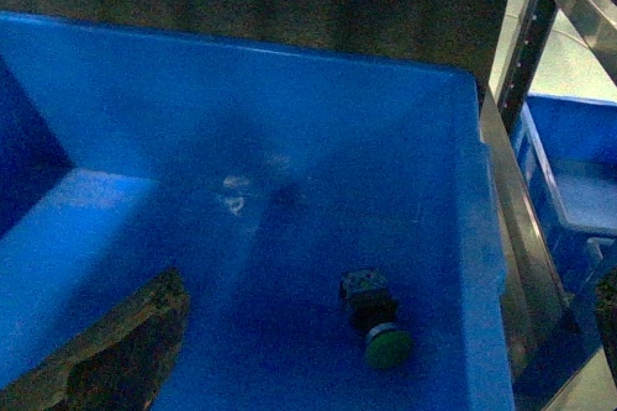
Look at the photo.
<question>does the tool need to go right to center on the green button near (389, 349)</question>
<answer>yep</answer>
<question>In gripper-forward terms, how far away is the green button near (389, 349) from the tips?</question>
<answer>6.7 in</answer>
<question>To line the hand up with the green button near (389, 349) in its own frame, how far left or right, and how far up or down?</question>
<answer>right by 0.8 in, down by 8.6 in</answer>
